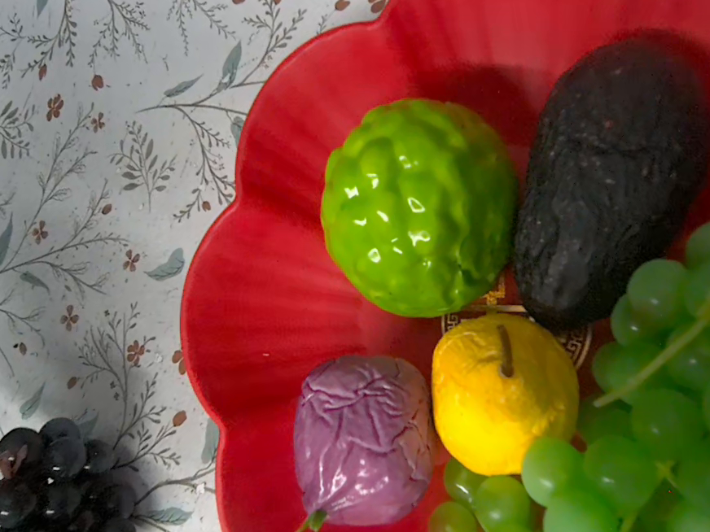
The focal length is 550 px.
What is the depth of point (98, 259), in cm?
32.4
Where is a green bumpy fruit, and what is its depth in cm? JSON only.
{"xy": [418, 177], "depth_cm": 17.2}
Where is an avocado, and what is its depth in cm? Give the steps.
Position in the image: (620, 154)
Edge pixels: (529, 167), (689, 206)
Size in the image = sqrt((689 - 529)^2 + (206 - 167)^2) = 165 px
Real size: about 4.9 cm
Distance from the camera = focal length * real size / size in the image = 550 * 4.9 / 165 = 16.3 cm
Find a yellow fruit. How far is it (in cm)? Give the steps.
Position in the image: (506, 381)
Edge pixels: (433, 397), (577, 391)
Size in the image = sqrt((577 - 433)^2 + (397 - 391)^2) = 144 px
Real size: about 4.6 cm
Distance from the camera = focal length * real size / size in the image = 550 * 4.6 / 144 = 17.6 cm
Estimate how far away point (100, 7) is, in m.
0.36
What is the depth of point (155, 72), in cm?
32.8
